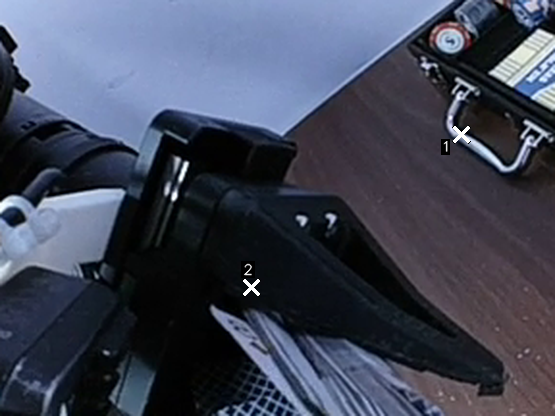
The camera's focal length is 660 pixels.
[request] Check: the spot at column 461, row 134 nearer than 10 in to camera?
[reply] no
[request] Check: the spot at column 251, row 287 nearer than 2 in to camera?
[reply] no
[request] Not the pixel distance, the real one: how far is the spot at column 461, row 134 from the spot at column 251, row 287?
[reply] roughly 16.4 in
